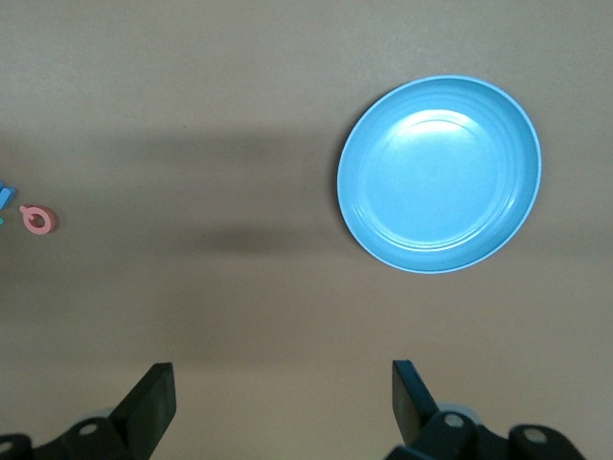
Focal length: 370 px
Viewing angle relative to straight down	19°
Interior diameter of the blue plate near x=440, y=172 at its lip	18.9 centimetres
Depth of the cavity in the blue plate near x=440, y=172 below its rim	2.1 centimetres
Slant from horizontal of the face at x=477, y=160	3°
